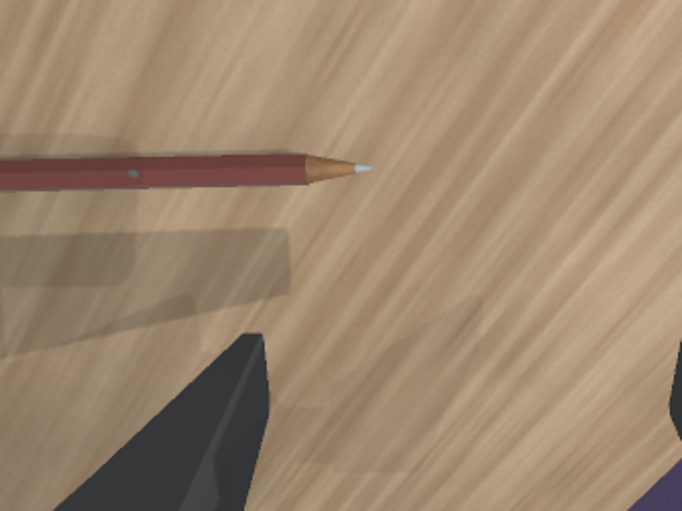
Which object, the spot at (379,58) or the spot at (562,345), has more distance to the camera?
The spot at (562,345).
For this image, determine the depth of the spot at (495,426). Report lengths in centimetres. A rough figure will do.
22 cm.
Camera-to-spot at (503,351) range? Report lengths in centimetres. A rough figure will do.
20 cm.
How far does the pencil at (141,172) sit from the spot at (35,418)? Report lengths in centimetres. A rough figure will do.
10 cm.
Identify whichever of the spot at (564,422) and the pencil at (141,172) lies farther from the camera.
The spot at (564,422).
